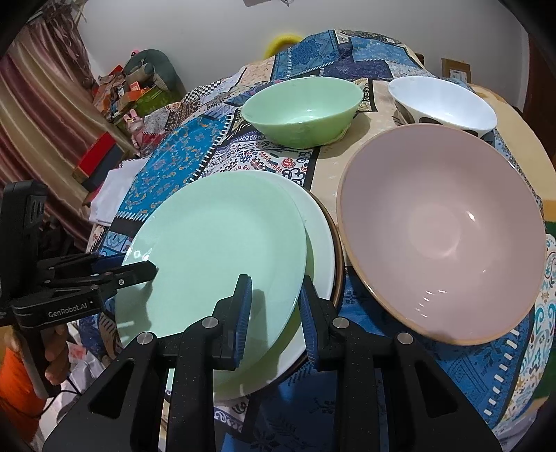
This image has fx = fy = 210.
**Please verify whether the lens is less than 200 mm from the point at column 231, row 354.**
yes

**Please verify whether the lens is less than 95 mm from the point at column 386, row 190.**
no

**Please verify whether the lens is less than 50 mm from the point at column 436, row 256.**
no

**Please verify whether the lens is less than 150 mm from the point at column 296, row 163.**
no

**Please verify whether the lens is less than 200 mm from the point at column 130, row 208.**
no

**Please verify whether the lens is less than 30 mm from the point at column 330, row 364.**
no

